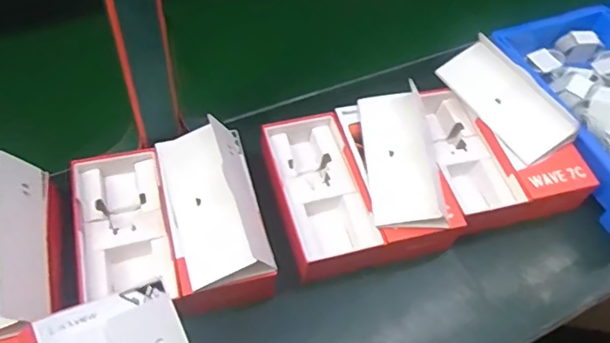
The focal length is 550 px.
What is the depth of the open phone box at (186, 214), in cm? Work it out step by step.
Edges: (72, 216), (262, 217)
Physical span ≈ 18.9 cm
Span in the image = sqrt((262 - 72)^2 + (217 - 216)^2) = 190 px
Distance = focal length * physical span / span in the image = 550 * 18.9 / 190 = 54.7 cm
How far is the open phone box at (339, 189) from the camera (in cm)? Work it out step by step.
Edges: (281, 219), (446, 180)
Physical span ≈ 18.8 cm
Span in the image = sqrt((446 - 281)^2 + (219 - 180)^2) = 170 px
Distance = focal length * physical span / span in the image = 550 * 18.8 / 170 = 60.8 cm
